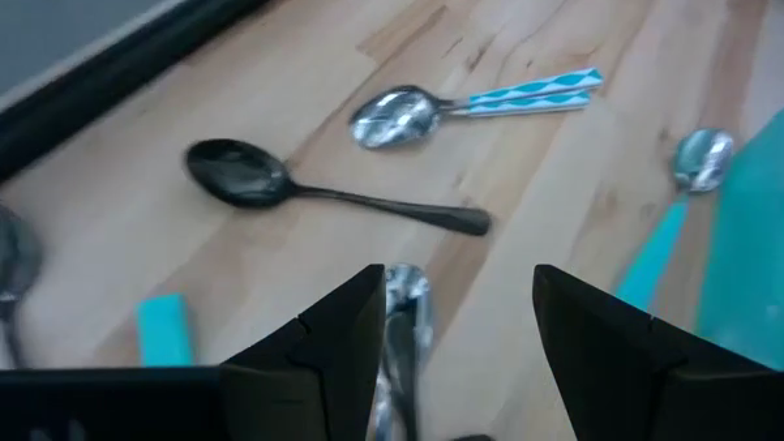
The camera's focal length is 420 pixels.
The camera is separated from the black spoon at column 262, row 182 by 22.3cm.
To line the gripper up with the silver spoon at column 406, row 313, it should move 1.8cm left and 6.3cm down.
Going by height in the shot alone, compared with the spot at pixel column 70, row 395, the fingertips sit higher.
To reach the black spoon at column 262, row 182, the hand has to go left.
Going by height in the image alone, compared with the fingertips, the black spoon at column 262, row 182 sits higher.
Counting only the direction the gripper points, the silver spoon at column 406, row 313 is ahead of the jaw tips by 8.0cm.
